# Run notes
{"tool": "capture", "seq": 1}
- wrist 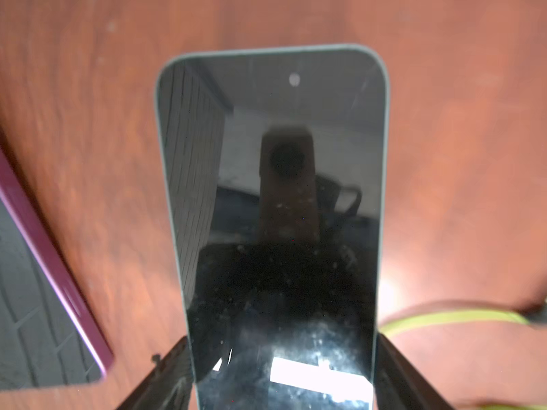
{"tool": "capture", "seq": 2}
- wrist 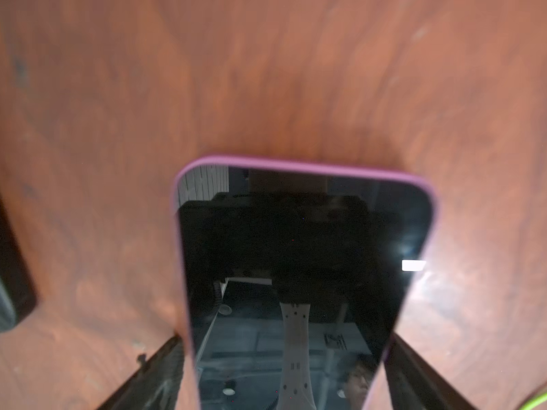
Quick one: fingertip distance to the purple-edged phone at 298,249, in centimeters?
4.4cm
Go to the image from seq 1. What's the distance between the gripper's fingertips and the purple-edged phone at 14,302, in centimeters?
12.9cm
